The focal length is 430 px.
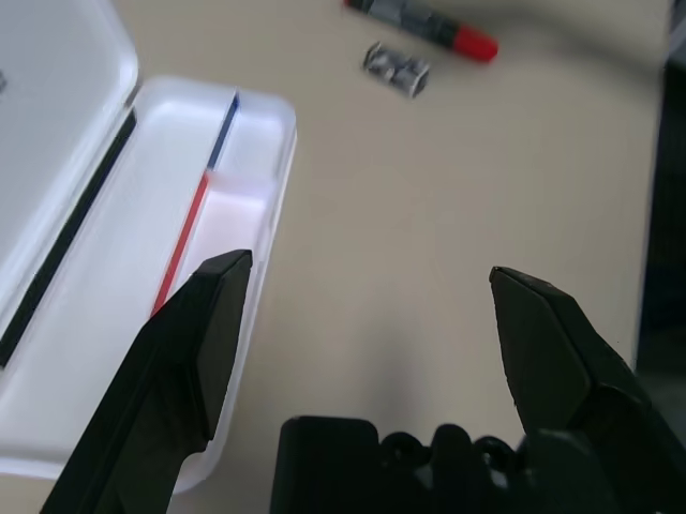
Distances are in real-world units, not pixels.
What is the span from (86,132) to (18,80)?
3.4 cm

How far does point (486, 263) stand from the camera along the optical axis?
0.209 metres

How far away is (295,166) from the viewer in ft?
0.735

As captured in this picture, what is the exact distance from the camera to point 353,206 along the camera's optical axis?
21.4 centimetres

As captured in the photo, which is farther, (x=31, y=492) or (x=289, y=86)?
(x=289, y=86)

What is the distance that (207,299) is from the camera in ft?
0.297

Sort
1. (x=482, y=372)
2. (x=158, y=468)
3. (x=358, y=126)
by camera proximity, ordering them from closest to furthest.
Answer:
(x=158, y=468) → (x=482, y=372) → (x=358, y=126)

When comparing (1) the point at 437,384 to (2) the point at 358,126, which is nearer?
(1) the point at 437,384

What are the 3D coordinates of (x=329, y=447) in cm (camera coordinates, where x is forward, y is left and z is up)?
(6.0, 0.2, -2.7)

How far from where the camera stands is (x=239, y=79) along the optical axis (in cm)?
25.6

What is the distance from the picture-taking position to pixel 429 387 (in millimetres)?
173

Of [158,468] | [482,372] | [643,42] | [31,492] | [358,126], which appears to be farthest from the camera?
[643,42]

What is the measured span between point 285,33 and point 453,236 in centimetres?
18.5

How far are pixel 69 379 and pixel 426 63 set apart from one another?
256 millimetres

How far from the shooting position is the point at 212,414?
0.088m

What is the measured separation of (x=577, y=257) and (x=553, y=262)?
0.015 m

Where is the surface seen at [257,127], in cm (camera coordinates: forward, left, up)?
(23.1, 4.6, 7.2)

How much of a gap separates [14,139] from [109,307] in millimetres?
72

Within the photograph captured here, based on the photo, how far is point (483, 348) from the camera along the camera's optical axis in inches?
7.33

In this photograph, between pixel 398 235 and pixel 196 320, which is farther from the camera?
pixel 398 235

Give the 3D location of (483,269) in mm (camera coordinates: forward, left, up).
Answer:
(207, -69, -5)

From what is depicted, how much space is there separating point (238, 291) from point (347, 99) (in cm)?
18.7

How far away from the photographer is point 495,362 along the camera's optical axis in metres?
0.184
